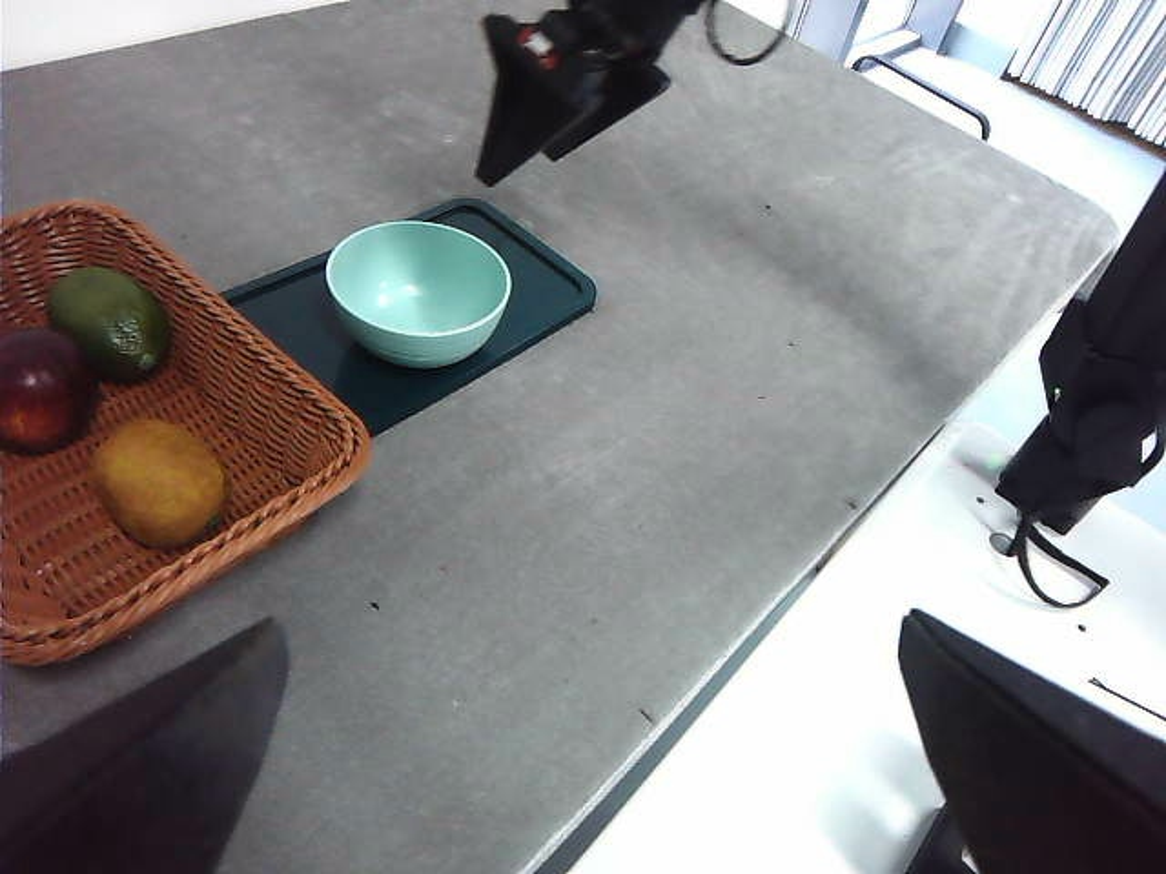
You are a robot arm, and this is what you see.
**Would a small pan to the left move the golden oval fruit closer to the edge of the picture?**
No.

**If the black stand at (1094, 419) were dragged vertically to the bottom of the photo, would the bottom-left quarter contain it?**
No.

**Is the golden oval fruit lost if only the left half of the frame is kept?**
No.

